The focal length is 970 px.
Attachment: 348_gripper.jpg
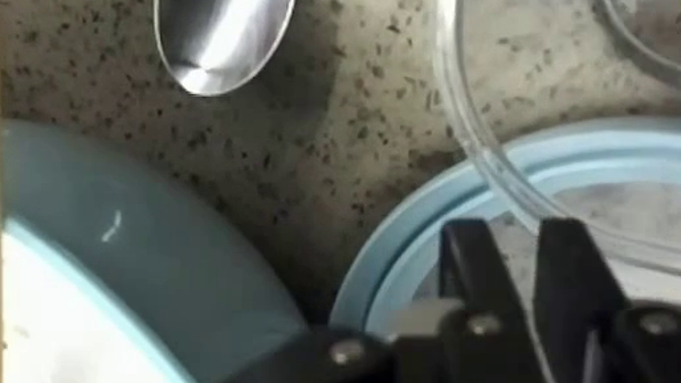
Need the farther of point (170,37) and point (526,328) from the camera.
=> Point (170,37)
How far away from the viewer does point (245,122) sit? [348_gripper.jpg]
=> Approximately 278 mm
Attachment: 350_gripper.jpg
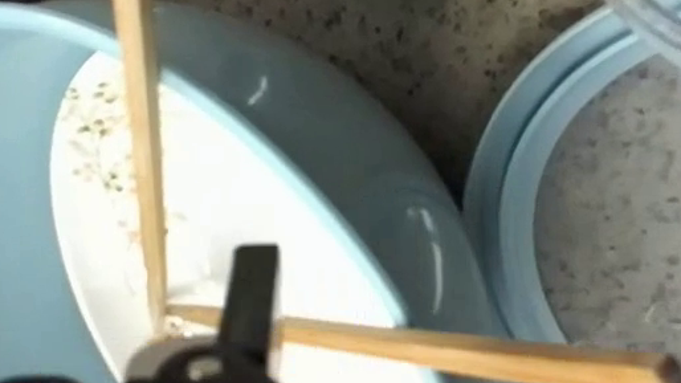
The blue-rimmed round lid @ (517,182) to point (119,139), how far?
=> Approximately 144 mm
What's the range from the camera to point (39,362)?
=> Approximately 363 mm
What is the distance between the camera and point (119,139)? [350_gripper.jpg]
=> Approximately 344 mm
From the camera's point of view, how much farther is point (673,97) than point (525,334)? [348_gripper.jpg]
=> Approximately 90 mm
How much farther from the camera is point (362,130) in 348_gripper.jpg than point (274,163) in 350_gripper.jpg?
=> 59 mm
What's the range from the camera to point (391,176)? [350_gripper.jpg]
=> Approximately 237 mm
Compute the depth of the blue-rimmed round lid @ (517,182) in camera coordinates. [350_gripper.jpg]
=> Approximately 283 mm
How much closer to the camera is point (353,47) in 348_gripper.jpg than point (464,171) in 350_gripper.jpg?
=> 51 mm
